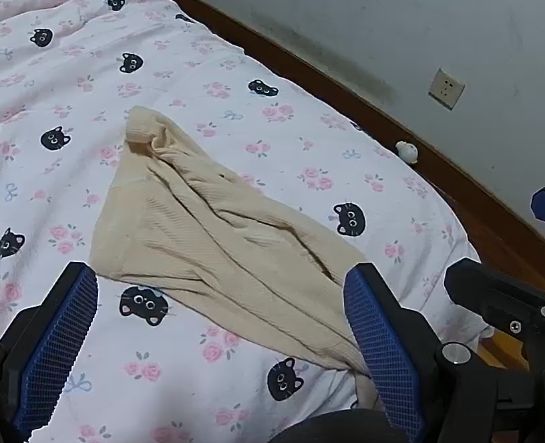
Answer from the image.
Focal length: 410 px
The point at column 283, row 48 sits 135.3 centimeters from the camera.
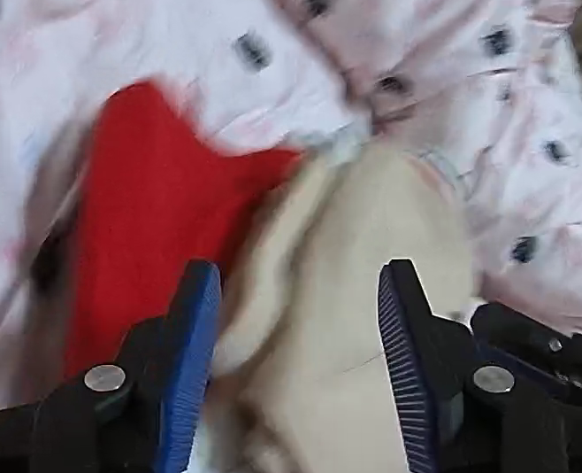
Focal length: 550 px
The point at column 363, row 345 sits 19.1 centimeters from the camera.
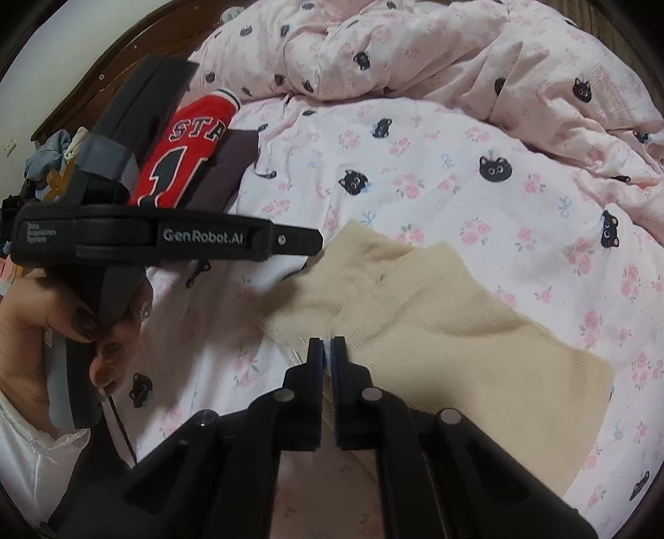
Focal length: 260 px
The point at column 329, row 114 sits 34.5 centimeters from the camera.
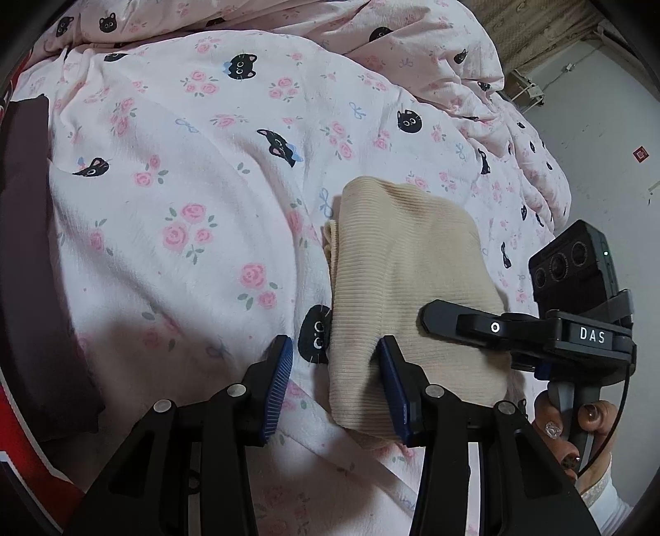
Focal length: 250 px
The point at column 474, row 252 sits 14.6 centimeters from the camera.
